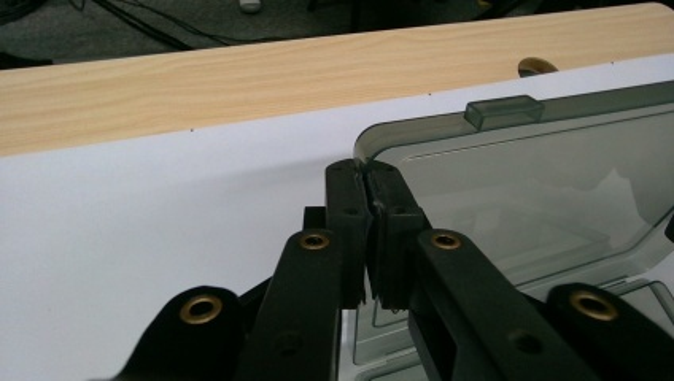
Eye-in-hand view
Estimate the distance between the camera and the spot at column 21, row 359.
roughly 185 millimeters
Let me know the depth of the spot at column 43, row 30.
roughly 1070 millimeters
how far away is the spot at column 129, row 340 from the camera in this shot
roughly 195 millimeters
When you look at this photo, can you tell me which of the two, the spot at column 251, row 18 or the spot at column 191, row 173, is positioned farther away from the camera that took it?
the spot at column 251, row 18
